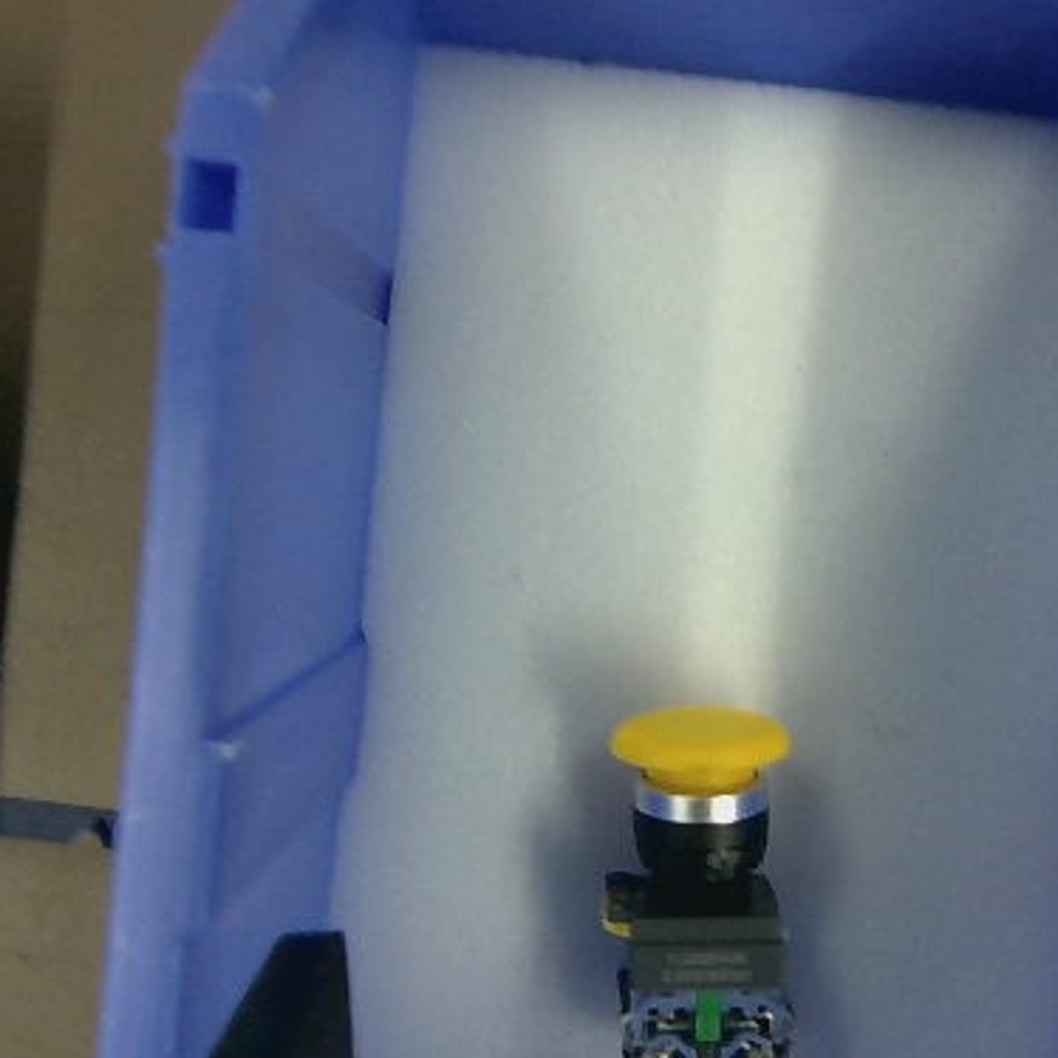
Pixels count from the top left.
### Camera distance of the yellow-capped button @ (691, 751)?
Roughly 28.0 centimeters.

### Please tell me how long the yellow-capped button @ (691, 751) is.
Roughly 3.8 centimeters.

